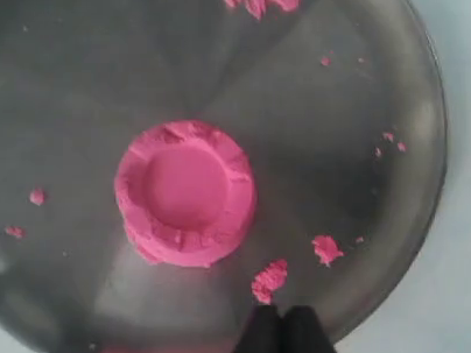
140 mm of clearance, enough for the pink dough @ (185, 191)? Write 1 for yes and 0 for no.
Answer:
1
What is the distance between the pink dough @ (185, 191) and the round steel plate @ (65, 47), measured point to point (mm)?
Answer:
112
